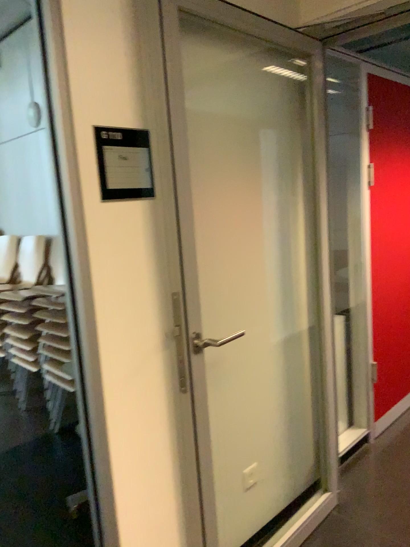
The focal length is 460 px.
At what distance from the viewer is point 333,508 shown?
2.14m

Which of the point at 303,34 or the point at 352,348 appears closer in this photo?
the point at 303,34

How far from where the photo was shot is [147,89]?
132cm

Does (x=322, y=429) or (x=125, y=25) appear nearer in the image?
(x=125, y=25)

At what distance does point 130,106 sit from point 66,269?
20.5 inches

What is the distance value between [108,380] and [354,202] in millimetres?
1786

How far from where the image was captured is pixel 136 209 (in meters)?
1.43

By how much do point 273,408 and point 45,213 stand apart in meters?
1.85

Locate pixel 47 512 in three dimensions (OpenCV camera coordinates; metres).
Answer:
(-0.78, 1.22, 2.26)

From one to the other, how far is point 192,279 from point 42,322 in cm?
167

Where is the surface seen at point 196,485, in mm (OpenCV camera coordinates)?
(-25, 703, 1473)

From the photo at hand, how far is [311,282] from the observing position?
212 cm

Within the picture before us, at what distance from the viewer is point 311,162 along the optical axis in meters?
1.94

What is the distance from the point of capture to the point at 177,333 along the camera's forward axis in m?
1.39

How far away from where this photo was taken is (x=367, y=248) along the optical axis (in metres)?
2.62

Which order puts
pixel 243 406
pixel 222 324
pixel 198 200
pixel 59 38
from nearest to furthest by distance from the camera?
pixel 59 38, pixel 198 200, pixel 222 324, pixel 243 406

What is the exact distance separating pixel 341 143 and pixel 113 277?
66.3 inches

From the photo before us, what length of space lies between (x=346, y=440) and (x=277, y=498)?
2.31 ft

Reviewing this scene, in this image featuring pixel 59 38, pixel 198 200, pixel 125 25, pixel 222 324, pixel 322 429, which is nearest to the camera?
pixel 59 38

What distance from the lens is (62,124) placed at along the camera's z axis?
1.25 m

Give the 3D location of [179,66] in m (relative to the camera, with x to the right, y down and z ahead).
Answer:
(-0.07, -0.58, 1.32)

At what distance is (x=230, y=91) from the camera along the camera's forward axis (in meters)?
1.72

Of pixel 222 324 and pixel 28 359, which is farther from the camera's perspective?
pixel 28 359
